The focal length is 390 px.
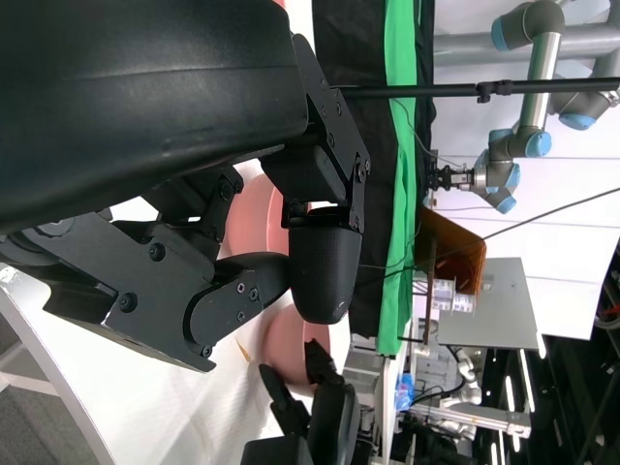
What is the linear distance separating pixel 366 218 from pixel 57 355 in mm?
824

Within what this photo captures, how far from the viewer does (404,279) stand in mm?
1079

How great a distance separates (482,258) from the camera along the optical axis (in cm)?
112.3

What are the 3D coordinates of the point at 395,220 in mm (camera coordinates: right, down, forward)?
(203, -32, 970)

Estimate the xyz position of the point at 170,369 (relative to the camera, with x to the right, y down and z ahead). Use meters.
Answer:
(-0.113, 0.107, 0.298)

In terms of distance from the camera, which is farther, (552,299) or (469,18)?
(552,299)

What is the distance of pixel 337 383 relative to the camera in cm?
37.6

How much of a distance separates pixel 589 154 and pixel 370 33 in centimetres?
166.9

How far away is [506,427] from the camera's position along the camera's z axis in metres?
2.35

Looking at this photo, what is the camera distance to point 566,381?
14.230ft

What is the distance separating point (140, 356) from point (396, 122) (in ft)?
2.55

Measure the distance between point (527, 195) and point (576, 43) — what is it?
80.6 cm

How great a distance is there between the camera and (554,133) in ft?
6.16

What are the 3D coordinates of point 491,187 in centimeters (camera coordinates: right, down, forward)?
(62.2, -16.1, 135.0)

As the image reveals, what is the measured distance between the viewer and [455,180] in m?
1.35

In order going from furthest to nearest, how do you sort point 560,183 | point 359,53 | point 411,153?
point 560,183 → point 411,153 → point 359,53

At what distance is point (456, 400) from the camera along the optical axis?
2552 mm

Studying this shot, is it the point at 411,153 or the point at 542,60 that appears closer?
the point at 411,153

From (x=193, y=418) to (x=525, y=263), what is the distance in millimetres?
2333

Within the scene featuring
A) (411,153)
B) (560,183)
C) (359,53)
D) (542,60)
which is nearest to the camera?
(359,53)

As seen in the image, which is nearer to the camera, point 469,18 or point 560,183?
point 469,18

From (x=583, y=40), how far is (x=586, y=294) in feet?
4.80

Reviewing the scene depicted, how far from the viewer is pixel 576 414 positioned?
4.12 m
